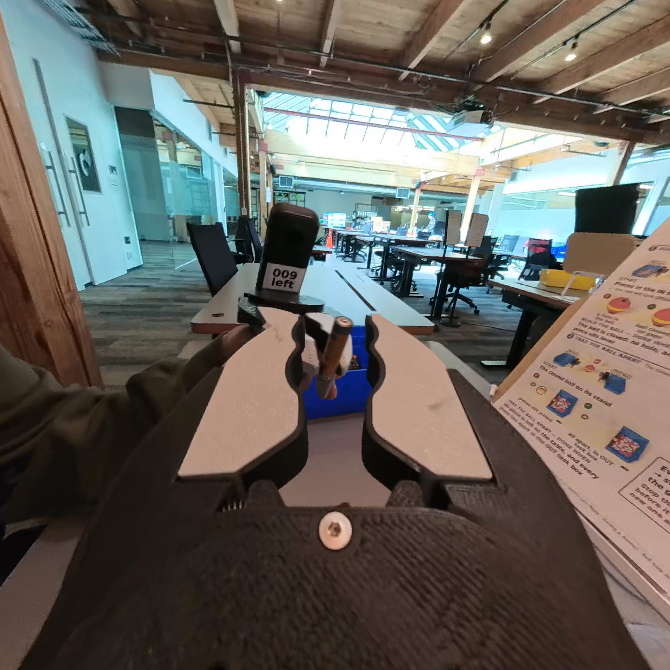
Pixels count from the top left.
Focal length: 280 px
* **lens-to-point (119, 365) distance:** 2.01 meters.
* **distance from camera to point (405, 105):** 4.58 meters.
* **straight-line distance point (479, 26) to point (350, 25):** 1.64 meters.
